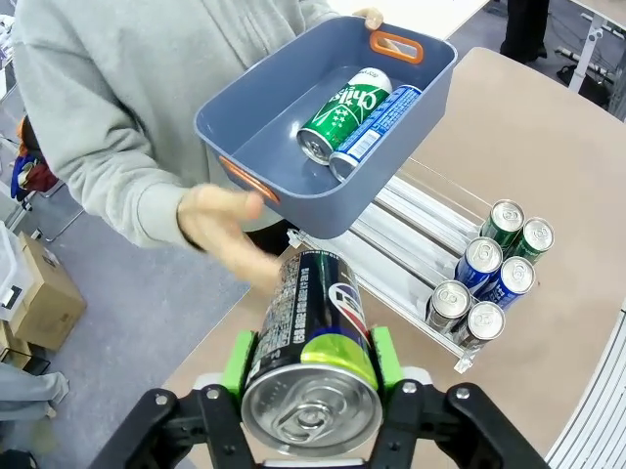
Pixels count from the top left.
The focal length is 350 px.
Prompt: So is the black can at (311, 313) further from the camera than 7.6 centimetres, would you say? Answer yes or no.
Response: Yes.

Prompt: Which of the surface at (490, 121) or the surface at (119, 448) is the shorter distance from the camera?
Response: surface at (119, 448)

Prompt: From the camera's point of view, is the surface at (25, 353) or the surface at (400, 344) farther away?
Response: surface at (25, 353)

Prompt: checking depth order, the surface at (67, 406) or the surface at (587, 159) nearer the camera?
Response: surface at (587, 159)

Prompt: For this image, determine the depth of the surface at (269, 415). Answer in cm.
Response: 11.0

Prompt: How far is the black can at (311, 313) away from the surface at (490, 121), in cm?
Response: 73.9

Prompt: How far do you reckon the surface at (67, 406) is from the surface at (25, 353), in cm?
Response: 39.8

